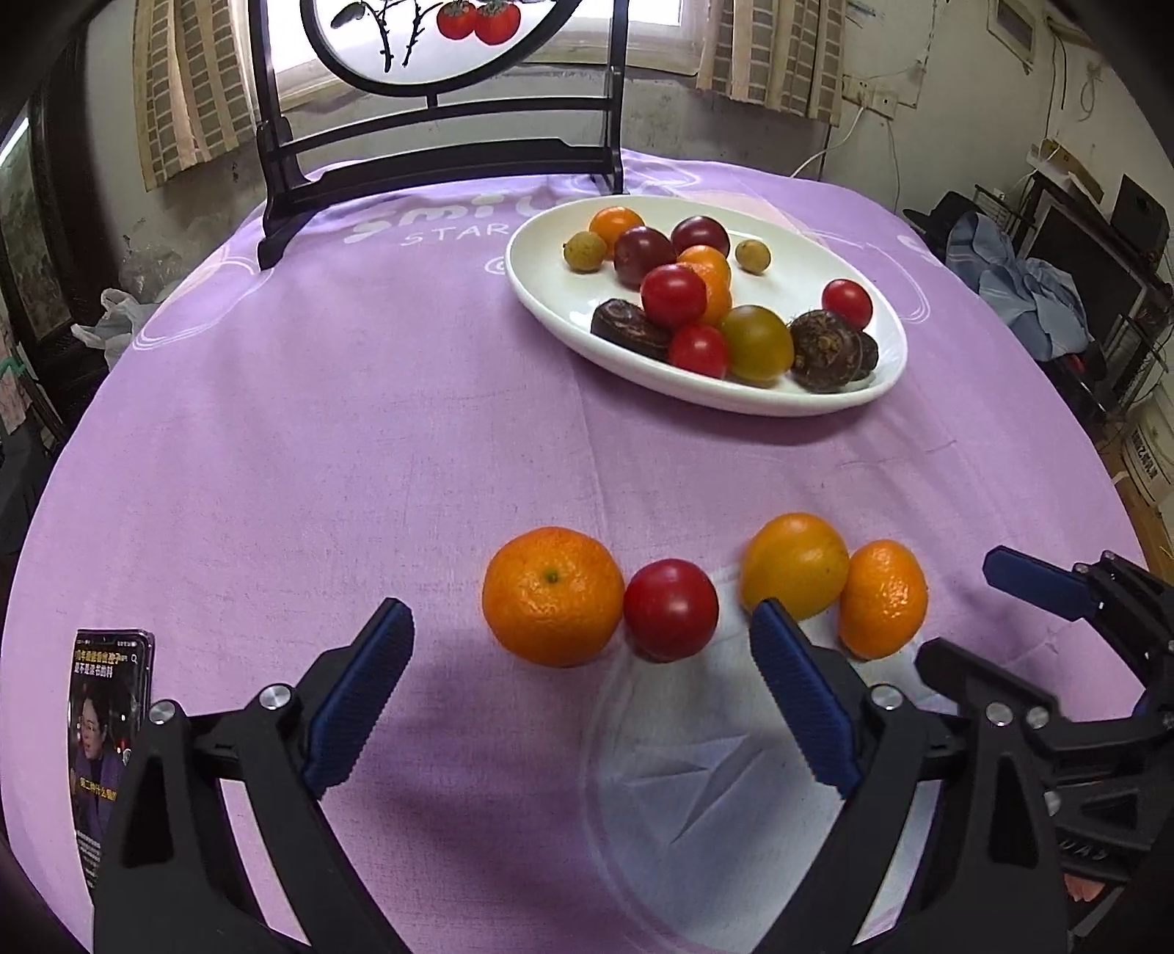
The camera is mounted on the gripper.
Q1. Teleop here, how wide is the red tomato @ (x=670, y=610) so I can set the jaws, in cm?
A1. about 3.0 centimetres

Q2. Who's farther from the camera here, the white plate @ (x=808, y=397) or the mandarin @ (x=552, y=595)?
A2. the white plate

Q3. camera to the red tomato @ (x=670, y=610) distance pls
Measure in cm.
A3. about 13.0 centimetres

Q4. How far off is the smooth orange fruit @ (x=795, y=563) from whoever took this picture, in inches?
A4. about 5.1 inches

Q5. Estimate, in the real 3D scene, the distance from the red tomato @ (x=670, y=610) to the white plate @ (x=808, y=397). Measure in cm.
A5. about 10.7 centimetres

